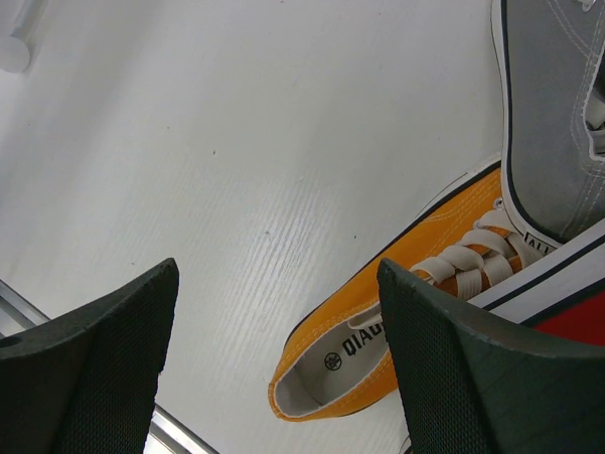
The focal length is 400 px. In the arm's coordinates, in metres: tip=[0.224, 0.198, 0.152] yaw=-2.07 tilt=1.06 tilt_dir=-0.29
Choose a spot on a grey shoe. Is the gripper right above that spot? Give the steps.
Grey shoe: at (548, 13)
Going straight down, the gripper lands at: (346, 272)
Offset right in the picture ≈ 0.122 m
Offset up in the picture ≈ 0.130 m
Picture right, in the arm's axes = (cos(yaw), sin(yaw)) = (cos(-2.07), sin(-2.07)) = (-0.479, -0.878)
Picture up, in the arm's axes = (-sin(yaw), cos(yaw)) = (0.878, -0.479)
Move = offset right × picture right + offset up × picture up = 0.122 × (-0.479, -0.878) + 0.130 × (0.878, -0.479) = (0.056, -0.169) m
Goal = tip + move = (0.224, 0.198) + (0.056, -0.169) = (0.280, 0.029) m
Length of the move = √(0.056² + (-0.169)²) = 0.178 m
Lined up (within 0.02 m)? 0.178 ≥ 0.02, so no
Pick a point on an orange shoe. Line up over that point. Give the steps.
Orange shoe: at (335, 370)
Going straight down, the gripper lands at: (346, 272)
Offset right in the picture ≈ -0.005 m
Offset up in the picture ≈ -0.064 m
Picture right, in the arm's axes = (cos(yaw), sin(yaw)) = (cos(-2.07), sin(-2.07)) = (-0.479, -0.878)
Picture up, in the arm's axes = (-sin(yaw), cos(yaw)) = (0.878, -0.479)
Move = offset right × picture right + offset up × picture up = -0.005 × (-0.479, -0.878) + (-0.064) × (0.878, -0.479) = (-0.054, 0.035) m
Goal = tip + move = (0.224, 0.198) + (-0.054, 0.035) = (0.170, 0.233) m
Length of the move = √((-0.054)² + 0.035²) = 0.064 m
Lined up already (within 0.02 m)? 0.064 ≥ 0.02, so no
